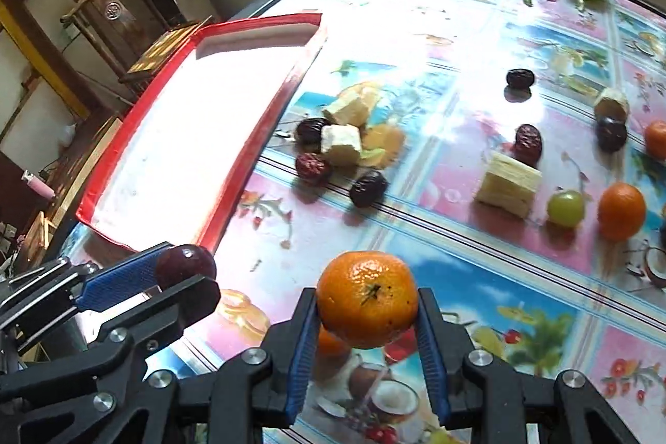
The true width of the orange @ (367, 292) is 3.5 cm.
Comparing the orange @ (367, 292) and the green grape @ (565, 207), the smaller distance from the camera belongs to the orange.
